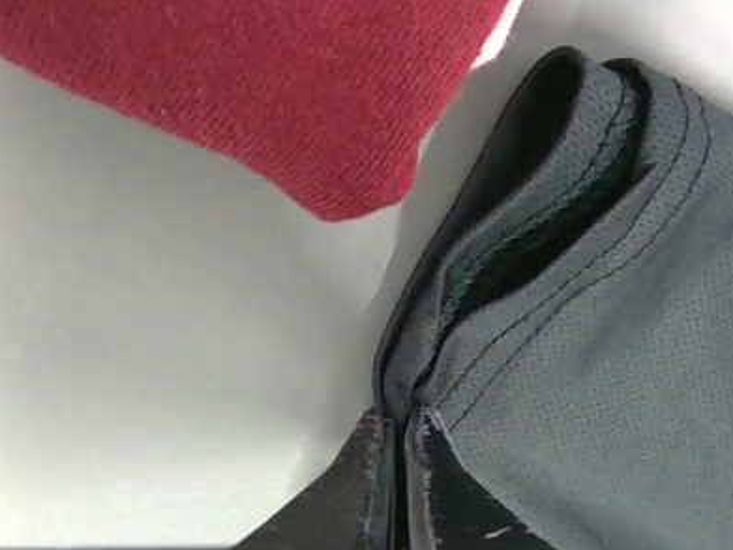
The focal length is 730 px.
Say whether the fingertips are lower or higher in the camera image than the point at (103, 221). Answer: lower
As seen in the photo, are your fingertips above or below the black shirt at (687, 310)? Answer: below
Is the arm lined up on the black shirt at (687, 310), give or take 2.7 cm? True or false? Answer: false
